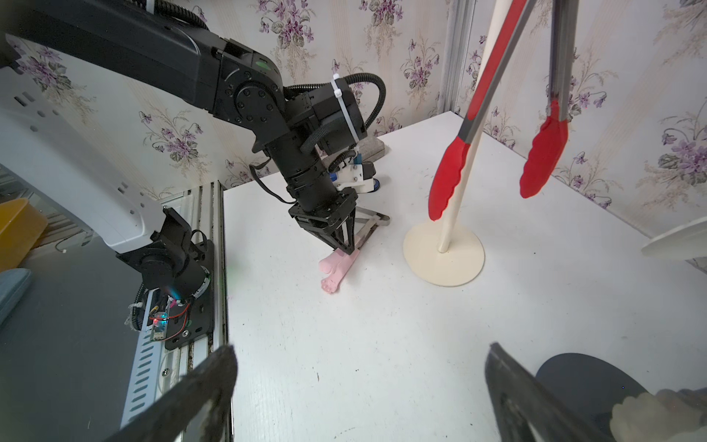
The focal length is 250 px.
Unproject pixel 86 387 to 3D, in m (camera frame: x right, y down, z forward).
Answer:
(-0.400, 0.233, 0.368)

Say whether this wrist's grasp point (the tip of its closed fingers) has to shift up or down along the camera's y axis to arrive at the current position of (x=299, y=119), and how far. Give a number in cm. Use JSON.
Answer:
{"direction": "up", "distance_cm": 15.5}

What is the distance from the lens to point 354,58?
2.068 ft

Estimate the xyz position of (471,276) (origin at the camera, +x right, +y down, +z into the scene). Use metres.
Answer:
(0.192, 0.089, 0.412)

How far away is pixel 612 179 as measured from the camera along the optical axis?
19.12 inches

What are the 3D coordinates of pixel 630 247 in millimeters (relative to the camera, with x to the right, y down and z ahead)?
(463, 45, 417)

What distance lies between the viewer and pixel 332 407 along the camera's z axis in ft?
1.050

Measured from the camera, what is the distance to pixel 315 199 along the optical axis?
33.7cm

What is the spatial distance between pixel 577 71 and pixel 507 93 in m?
0.151

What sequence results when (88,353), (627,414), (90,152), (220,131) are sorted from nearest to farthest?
(627,414) → (90,152) → (88,353) → (220,131)

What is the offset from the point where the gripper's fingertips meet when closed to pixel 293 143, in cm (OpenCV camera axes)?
(-7.4, -13.4, 19.8)

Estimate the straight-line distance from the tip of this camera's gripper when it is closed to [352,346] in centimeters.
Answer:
29.6

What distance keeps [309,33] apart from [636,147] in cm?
67.8

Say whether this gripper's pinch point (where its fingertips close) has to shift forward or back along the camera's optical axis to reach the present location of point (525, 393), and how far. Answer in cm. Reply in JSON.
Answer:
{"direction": "back", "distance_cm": 2.4}

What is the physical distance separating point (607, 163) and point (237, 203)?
797 millimetres

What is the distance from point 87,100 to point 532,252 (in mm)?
879

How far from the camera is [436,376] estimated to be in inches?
12.95

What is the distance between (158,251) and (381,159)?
500mm

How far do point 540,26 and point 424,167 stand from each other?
1.128ft

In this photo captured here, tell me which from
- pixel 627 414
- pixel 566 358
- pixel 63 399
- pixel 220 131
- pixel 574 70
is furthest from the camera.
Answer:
pixel 220 131

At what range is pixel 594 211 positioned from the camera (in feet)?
1.556

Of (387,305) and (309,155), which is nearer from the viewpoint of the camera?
(309,155)

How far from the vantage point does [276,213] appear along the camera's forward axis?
0.568 metres

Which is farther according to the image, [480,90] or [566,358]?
[566,358]

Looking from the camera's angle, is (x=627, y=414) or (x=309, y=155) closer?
(x=627, y=414)

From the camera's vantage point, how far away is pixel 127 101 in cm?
51.2

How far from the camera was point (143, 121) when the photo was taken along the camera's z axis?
0.542m
